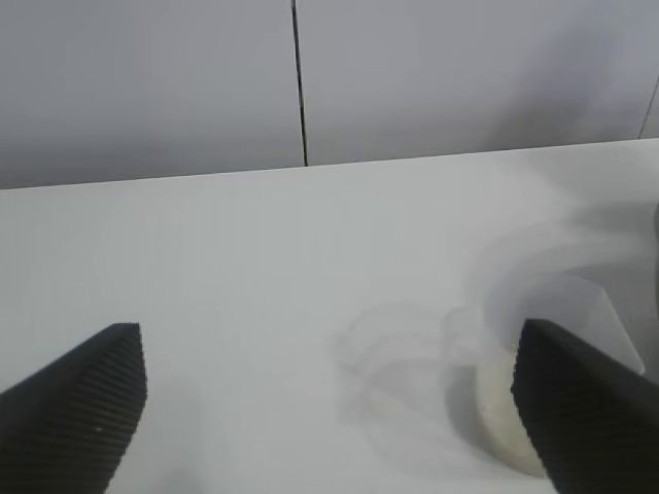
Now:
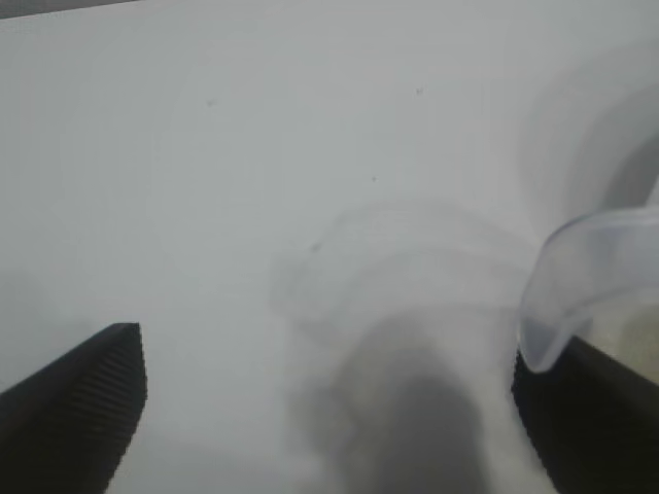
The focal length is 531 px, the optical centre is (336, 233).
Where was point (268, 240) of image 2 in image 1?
[323, 322]
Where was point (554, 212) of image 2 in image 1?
[483, 316]
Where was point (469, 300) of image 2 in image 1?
[431, 359]
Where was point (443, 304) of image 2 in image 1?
[417, 360]
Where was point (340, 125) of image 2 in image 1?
[365, 259]
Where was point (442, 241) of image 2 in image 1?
[419, 328]
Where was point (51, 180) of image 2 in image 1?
[197, 282]
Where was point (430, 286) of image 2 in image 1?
[411, 351]
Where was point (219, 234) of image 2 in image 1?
[295, 317]
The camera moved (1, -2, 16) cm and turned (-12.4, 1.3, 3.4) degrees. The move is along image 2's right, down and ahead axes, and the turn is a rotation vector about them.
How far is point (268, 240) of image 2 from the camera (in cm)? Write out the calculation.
In image 1: (323, 322)
Lens distortion: small
With the camera's turn undone = (323, 322) rotated by (12.4, -1.3, -3.4) degrees = (313, 207)
Shift in x = 313 - 268 = 45 px
Pixels from centre = 313 - 336 = -23 px
Depth = (focal length * move right - pixels from centre * move ahead) / shift = (531 * 1 - (-23) * 16) / 45 = (531 - (-368)) / 45 = 899 / 45 = 20.0 cm
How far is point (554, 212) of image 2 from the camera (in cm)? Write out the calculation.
In image 1: (483, 316)
Lens distortion: small
With the camera's turn undone = (483, 316) rotated by (12.4, -1.3, -3.4) degrees = (470, 192)
Shift in x = 470 - 554 = -84 px
Pixels from centre = 470 - 336 = 134 px
Depth = (focal length * move right - pixels from centre * move ahead) / shift = (531 * 1 - 134 * 16) / (-84) = (531 - 2144) / (-84) = -1613 / (-84) = 19.2 cm
